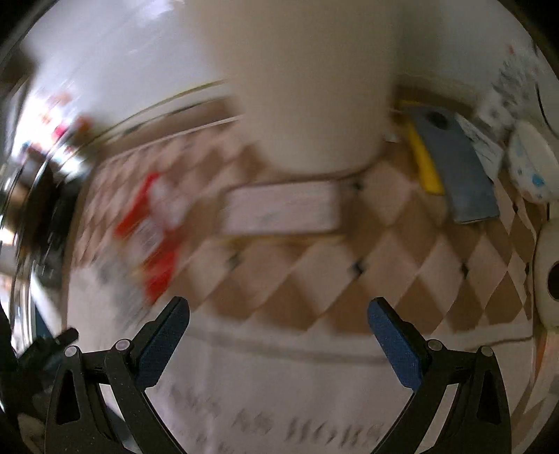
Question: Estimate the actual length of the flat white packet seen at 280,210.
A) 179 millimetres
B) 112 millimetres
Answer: B

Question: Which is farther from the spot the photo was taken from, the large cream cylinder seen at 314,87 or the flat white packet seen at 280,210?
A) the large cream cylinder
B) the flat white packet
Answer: B

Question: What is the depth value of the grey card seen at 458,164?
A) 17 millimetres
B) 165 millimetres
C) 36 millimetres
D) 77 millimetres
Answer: B

